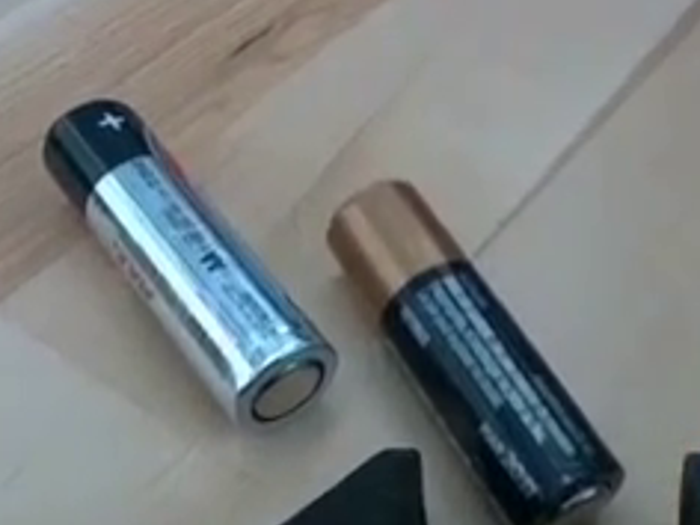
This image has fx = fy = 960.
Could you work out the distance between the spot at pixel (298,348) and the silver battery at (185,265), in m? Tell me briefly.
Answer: 0.017 metres or so.
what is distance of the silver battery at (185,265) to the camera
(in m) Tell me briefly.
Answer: Maybe 0.116 metres.
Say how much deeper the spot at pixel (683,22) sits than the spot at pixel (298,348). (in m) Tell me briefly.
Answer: 0.055 metres, approximately.
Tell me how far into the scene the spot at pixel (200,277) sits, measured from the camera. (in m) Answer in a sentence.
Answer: Its depth is about 0.115 metres.
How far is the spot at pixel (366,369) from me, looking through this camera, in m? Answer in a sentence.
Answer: Its depth is about 0.119 metres.
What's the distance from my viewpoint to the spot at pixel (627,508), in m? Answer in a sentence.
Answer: The spot at pixel (627,508) sits about 0.109 metres away.
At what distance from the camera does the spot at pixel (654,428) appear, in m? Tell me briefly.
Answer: Around 0.115 metres.
